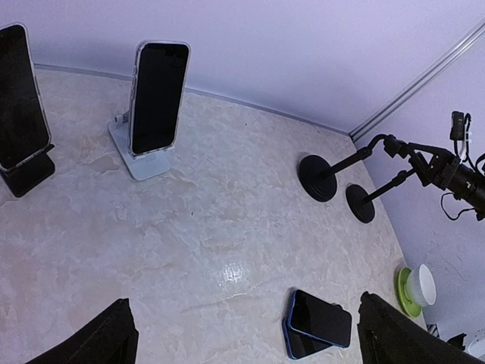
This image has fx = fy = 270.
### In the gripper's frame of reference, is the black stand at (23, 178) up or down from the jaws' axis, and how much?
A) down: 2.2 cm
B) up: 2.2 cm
A

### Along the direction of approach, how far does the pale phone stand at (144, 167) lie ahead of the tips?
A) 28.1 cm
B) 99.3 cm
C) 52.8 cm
A

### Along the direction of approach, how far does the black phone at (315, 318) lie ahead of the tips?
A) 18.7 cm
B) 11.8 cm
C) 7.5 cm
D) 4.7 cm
A

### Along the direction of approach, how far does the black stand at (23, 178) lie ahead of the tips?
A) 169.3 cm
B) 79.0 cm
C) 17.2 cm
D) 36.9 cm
C

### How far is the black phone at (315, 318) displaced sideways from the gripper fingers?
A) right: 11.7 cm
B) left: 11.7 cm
A

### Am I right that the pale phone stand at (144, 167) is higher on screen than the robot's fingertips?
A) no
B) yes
B

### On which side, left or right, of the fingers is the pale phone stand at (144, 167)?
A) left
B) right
A

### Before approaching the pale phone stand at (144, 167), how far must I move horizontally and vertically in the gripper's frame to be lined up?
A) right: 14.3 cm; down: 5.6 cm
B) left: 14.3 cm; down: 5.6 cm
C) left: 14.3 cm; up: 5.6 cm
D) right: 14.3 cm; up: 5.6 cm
B

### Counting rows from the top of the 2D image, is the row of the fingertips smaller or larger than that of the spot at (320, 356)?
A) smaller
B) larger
A

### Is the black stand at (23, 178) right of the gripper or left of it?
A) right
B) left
B

